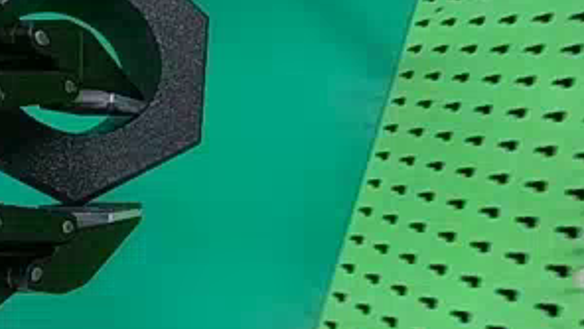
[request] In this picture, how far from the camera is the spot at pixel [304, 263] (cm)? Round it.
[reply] 69 centimeters
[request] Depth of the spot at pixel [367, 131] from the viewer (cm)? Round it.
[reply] 74 centimeters
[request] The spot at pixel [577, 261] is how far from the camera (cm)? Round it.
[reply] 50 centimeters
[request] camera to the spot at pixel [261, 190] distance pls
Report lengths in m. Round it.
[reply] 0.61 meters
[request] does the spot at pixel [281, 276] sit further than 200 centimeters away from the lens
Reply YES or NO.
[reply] NO
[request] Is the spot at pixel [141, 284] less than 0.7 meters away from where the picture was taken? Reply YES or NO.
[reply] YES
